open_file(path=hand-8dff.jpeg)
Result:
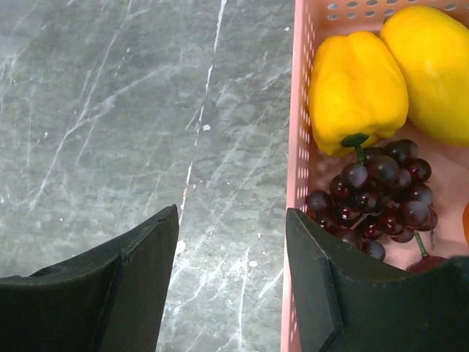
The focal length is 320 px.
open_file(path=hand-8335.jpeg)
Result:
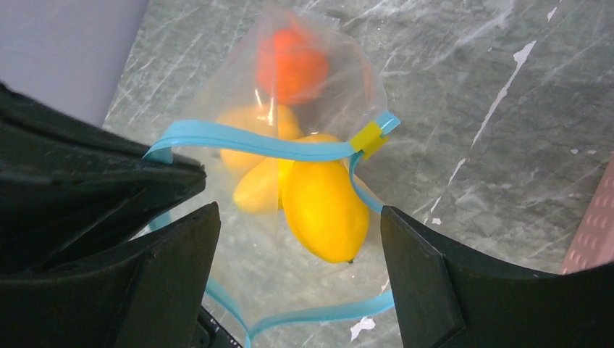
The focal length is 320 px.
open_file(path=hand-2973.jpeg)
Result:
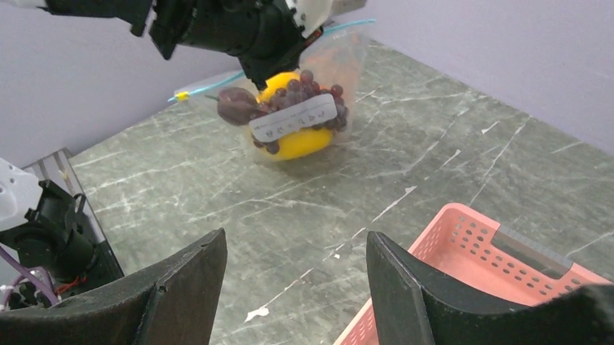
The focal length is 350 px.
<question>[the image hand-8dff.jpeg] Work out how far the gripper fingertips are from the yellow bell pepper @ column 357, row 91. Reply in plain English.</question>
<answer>Measured from the fingertips, the yellow bell pepper @ column 357, row 91 is 13.3 centimetres away.</answer>
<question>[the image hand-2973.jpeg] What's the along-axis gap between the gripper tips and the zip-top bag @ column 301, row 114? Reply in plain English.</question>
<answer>The along-axis distance from the fingertips to the zip-top bag @ column 301, row 114 works out to 32.8 centimetres.</answer>
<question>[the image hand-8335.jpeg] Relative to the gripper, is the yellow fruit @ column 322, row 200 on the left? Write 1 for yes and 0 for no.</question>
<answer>0</answer>
